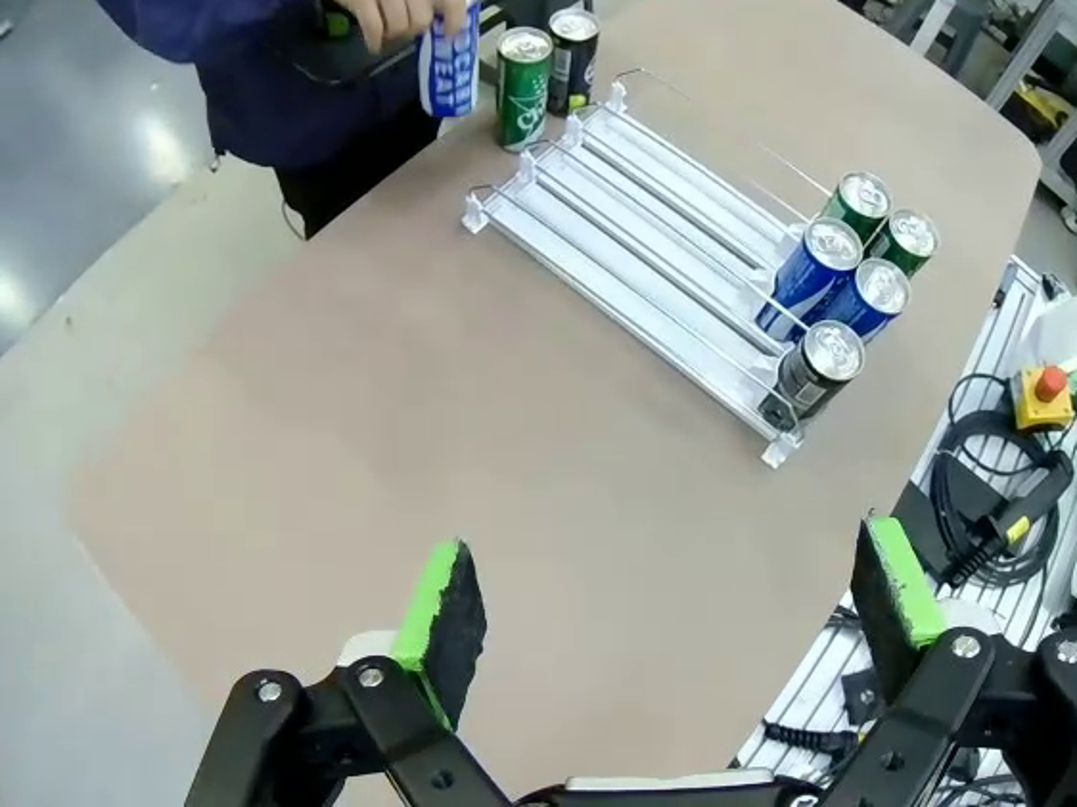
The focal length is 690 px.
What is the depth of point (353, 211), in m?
0.652
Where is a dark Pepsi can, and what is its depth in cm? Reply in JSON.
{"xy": [572, 58], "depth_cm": 65.9}
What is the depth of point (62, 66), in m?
1.811
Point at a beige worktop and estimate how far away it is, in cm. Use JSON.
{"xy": [386, 426], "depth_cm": 57.0}
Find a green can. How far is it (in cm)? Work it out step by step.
Position in the image: (522, 85)
Opposite edges: (497, 88), (547, 90)
Size in pixels = sqrt((547 - 497)**2 + (90 - 88)**2) = 50 px
True size ~ 4.9 cm
Distance from the camera = focal length * true size / size in pixels = 690 * 4.9 / 50 = 67.6 cm
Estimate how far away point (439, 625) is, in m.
0.124
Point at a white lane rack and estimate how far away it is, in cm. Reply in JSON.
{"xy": [652, 232], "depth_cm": 68.5}
